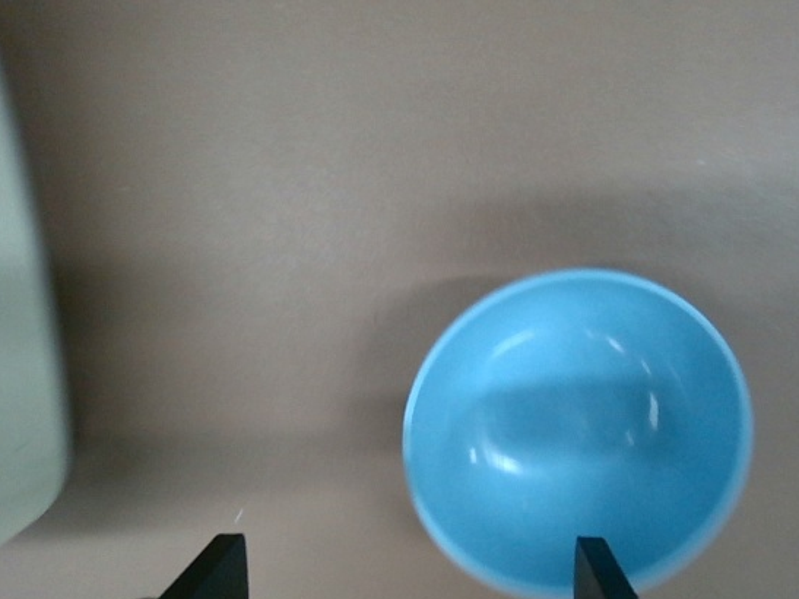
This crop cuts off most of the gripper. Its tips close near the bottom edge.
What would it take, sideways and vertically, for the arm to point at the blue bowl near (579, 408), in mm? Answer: Right: 68 millimetres, then up: 33 millimetres
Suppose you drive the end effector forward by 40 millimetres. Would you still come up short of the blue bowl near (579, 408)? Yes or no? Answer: Yes
